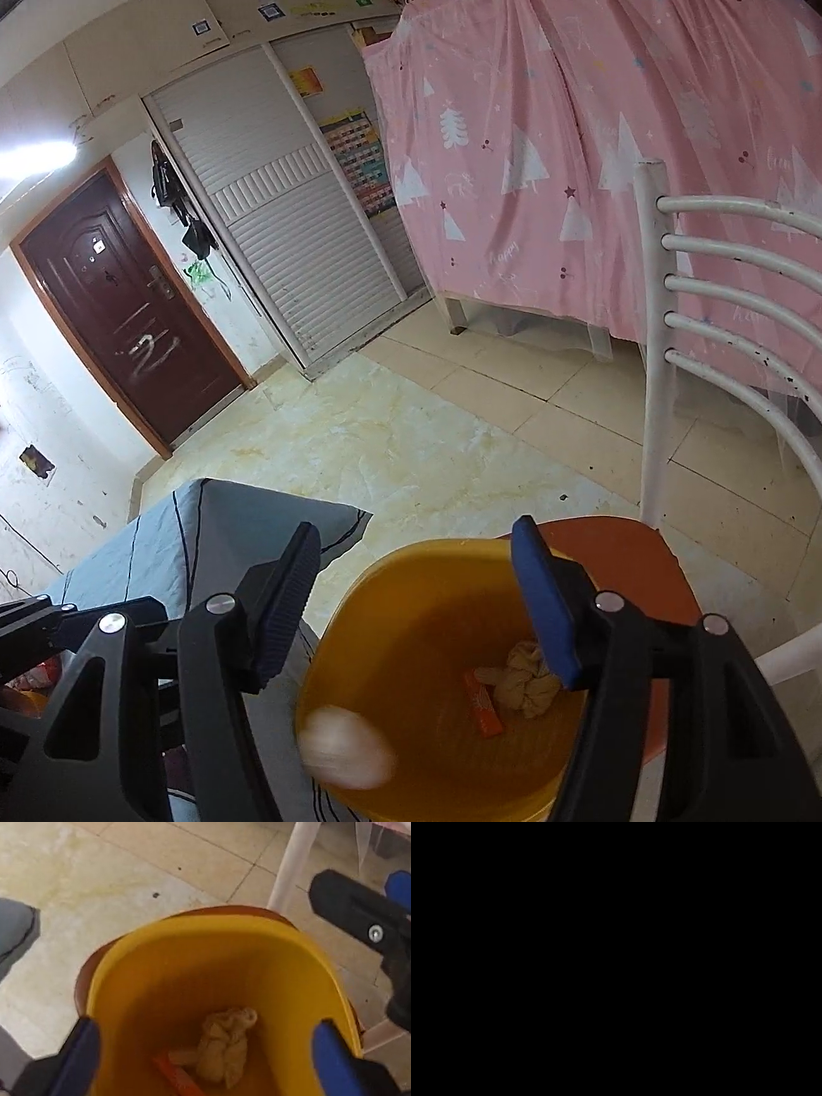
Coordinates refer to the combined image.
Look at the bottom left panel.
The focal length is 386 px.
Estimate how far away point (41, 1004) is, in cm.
91.8
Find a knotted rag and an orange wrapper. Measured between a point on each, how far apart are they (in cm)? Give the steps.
Knotted rag: at (225, 1049), depth ≈ 44.5 cm
Orange wrapper: at (179, 1076), depth ≈ 43.7 cm
Offset in the image plane ≈ 6.4 cm
Depth offset = 44.5 - 43.7 = 0.8 cm
Straight-line distance = sqrt(offset in the image plane^2 + depth offset^2) = sqrt(6.4^2 + 0.8^2) = 6.4 cm
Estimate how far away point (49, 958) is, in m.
0.99
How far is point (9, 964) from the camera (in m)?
0.37
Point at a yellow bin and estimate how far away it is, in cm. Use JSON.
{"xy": [138, 970], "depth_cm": 33.8}
